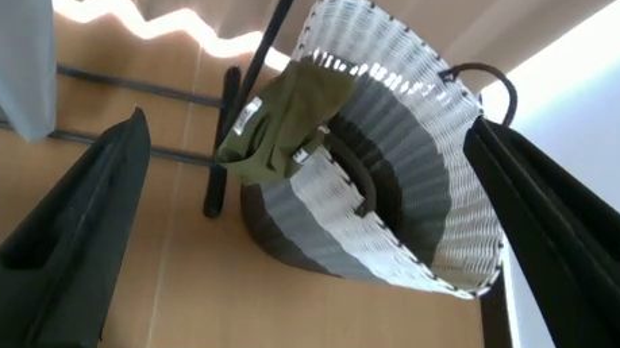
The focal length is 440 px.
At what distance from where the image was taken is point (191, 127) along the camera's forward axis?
3.100 feet

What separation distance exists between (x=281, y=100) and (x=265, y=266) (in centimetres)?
48.2

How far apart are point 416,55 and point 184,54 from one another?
1.737ft

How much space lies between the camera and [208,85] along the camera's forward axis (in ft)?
3.23

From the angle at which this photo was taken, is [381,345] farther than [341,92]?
Yes

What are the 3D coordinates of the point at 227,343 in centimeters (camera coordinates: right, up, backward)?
(-16.6, -33.8, -87.8)

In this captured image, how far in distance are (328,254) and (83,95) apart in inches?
23.86

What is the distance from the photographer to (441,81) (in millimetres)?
749

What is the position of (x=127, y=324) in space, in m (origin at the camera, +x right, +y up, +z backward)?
(-0.347, -0.286, -0.819)

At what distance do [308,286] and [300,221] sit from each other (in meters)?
0.32

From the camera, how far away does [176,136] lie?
92.8 centimetres

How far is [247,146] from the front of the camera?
2.020ft

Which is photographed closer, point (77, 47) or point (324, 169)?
point (324, 169)

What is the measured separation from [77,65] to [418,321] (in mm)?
951

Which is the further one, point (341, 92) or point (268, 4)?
point (268, 4)

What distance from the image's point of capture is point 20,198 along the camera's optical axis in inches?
31.54

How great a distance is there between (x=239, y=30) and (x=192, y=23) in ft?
0.41

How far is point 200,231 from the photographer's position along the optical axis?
0.90 m

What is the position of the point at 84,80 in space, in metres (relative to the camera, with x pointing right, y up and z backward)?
(-0.477, 0.198, -0.878)

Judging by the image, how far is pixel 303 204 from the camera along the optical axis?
657 mm

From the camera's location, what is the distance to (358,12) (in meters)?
0.74
